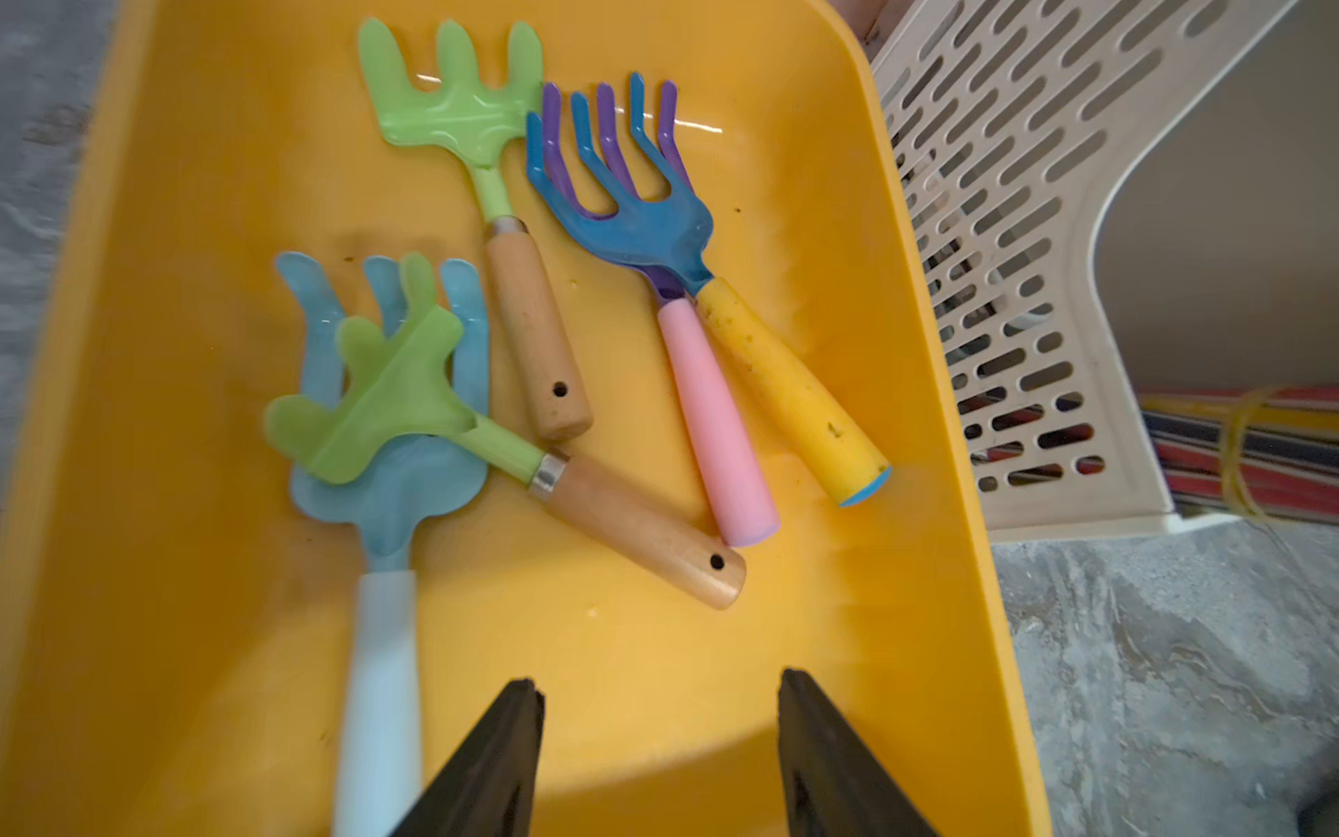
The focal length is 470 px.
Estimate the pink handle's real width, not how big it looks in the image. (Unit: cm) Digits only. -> 2.1
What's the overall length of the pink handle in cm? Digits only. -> 10.1
